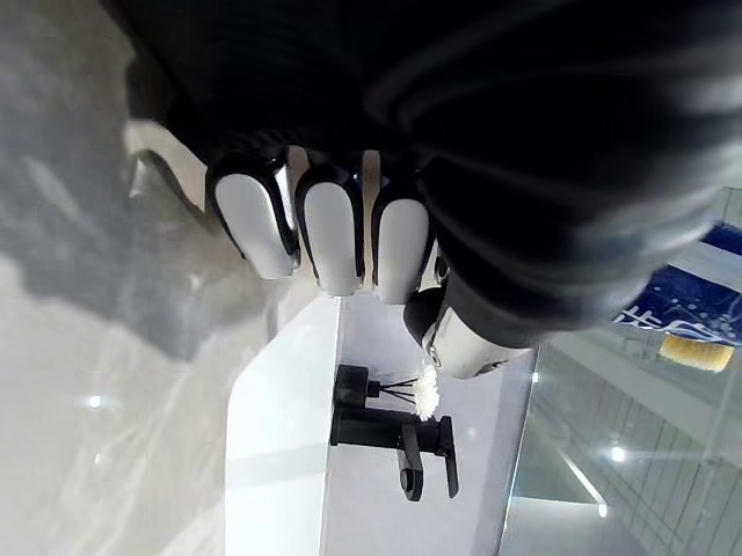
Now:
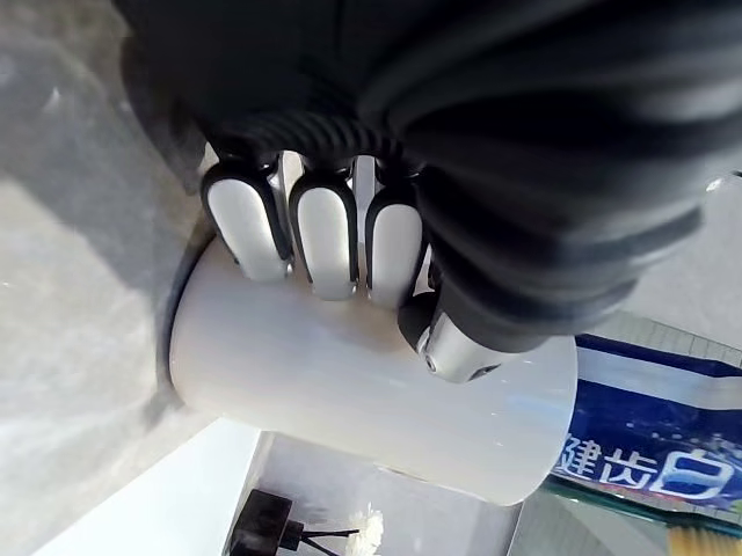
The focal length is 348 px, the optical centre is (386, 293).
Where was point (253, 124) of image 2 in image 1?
on the gripper
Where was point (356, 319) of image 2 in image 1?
hidden
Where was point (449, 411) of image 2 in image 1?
hidden
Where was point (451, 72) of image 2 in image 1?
on the gripper
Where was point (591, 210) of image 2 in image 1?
on the gripper
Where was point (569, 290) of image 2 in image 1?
on the gripper
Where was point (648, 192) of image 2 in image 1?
on the gripper
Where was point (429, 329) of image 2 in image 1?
on the gripper
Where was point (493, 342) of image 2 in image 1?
on the gripper
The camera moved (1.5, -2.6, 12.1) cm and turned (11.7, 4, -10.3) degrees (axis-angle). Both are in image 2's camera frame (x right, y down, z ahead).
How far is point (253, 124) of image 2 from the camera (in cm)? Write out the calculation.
Same point in image 1: it moves with the camera, so can't triangulate
Depth by eye ≈ 7.7 cm
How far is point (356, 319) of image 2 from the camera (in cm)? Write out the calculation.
Same point in image 1: hidden, so can't triangulate
Depth by eye ≈ 12.1 cm
